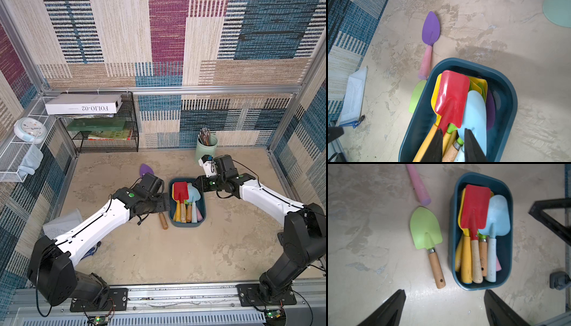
> How much more must the gripper move forward for its fingers to be level with the purple shovel seen at (430, 26)? (in m) Leave out the unit.
0.304
> I need to center on the purple shovel seen at (430, 26). Shift left or right?
left
